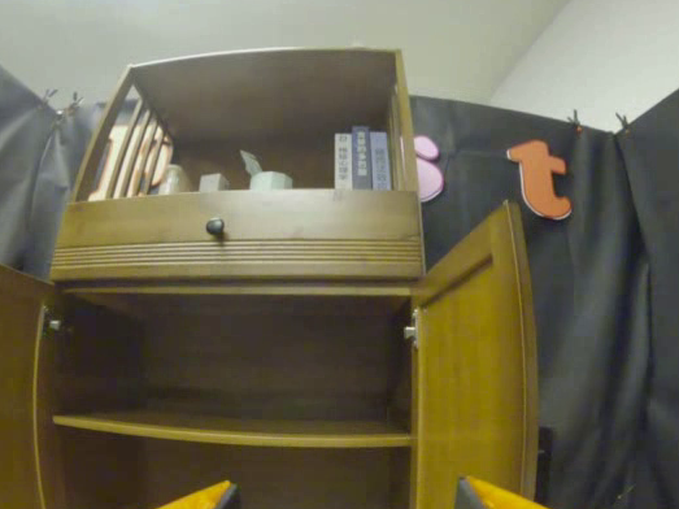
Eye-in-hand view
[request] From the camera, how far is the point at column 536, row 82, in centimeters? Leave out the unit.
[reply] 205.0
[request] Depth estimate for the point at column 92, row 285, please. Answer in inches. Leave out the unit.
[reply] 20.6
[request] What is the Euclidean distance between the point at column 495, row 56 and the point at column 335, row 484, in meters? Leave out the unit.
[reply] 2.745
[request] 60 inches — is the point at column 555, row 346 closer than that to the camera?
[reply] Yep
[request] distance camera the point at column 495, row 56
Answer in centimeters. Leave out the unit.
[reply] 229.0
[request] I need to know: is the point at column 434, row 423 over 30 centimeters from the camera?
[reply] Yep
